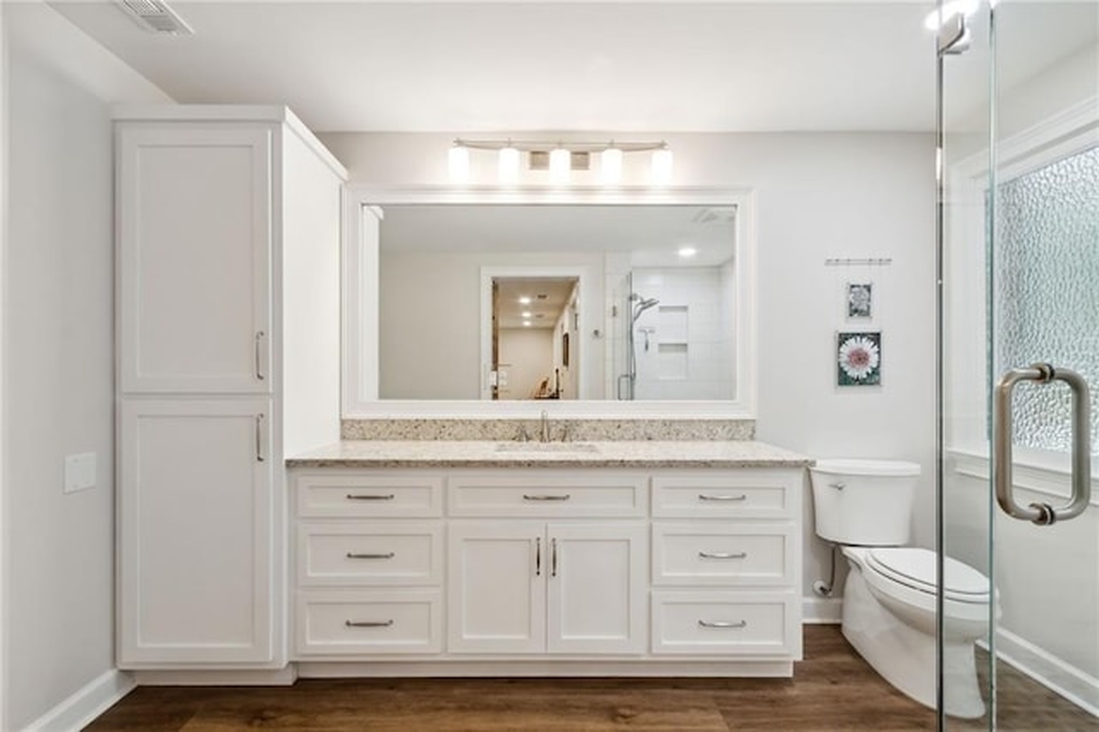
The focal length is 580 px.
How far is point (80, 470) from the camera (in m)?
1.911
